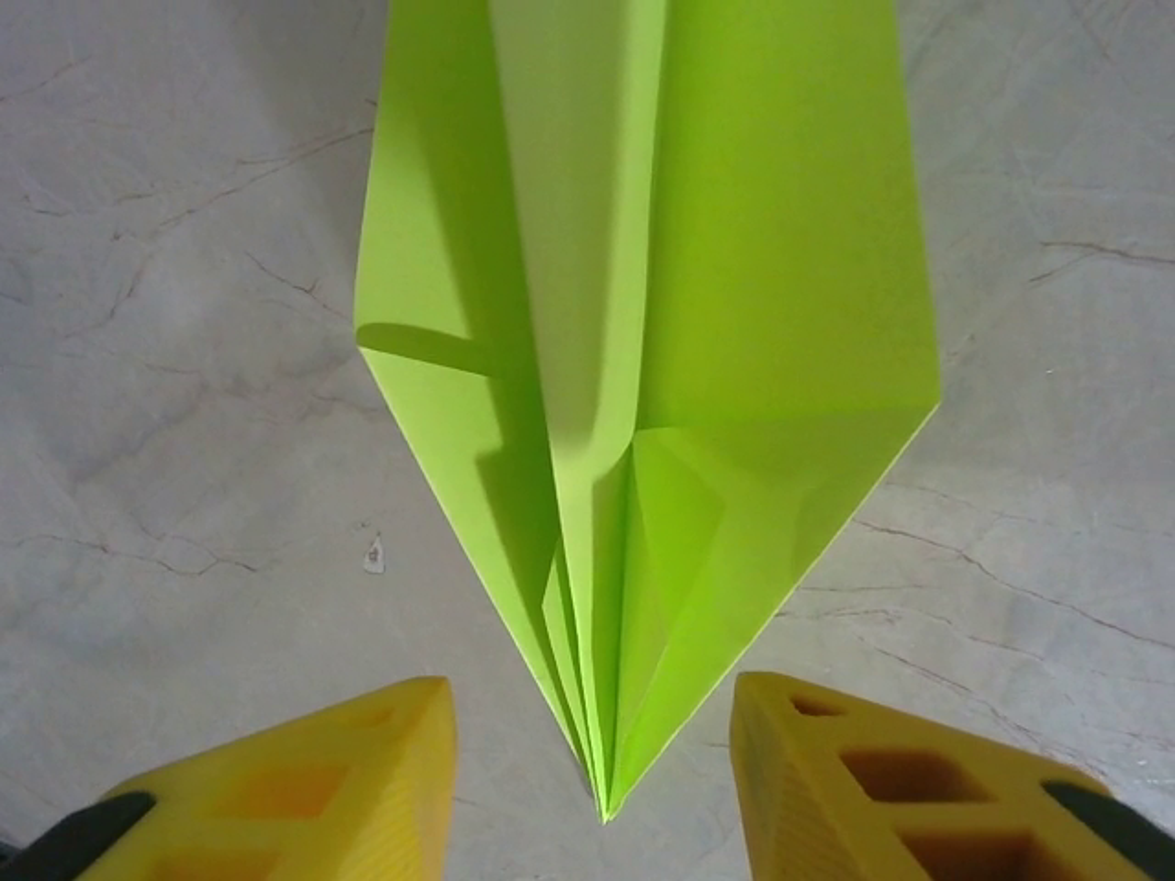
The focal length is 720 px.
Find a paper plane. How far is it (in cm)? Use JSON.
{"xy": [735, 331], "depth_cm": 10.3}
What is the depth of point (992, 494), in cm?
11.6
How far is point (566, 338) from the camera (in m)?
0.096
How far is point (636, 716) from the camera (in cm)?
12.1
